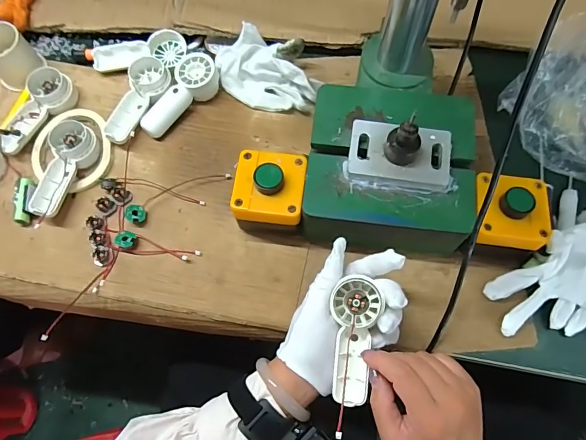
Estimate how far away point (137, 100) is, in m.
0.455
